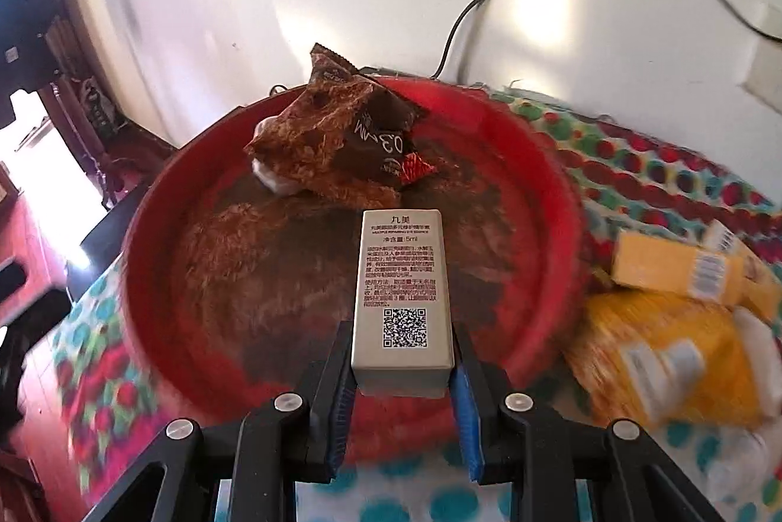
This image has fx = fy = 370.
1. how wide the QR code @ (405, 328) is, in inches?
0.5 inches.
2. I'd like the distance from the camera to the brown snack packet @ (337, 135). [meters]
0.222 meters.
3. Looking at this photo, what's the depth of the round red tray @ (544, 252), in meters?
0.233 meters.
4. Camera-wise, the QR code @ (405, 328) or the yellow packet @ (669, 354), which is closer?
The QR code.
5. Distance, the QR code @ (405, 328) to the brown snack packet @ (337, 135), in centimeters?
15.7 centimeters.
